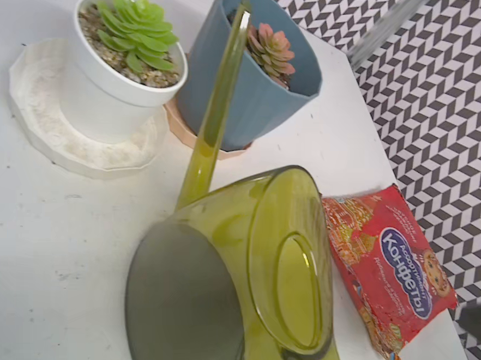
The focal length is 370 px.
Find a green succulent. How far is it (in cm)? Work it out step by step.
Location: (136, 32)
Edges: (98, 34), (171, 29)
Span in the image = √((171 - 98)² + (34 - 29)²) = 73 px
Physical span ≈ 5.8 cm
Distance from the camera = focal length · physical span / span in the image = 370 · 5.8 / 73 = 29.4 cm
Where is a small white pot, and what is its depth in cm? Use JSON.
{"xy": [107, 105], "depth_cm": 30.3}
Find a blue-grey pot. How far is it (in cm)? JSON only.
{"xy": [263, 105], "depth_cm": 38.5}
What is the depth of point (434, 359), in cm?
55.9
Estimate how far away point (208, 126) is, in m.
0.311
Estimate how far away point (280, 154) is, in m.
0.543
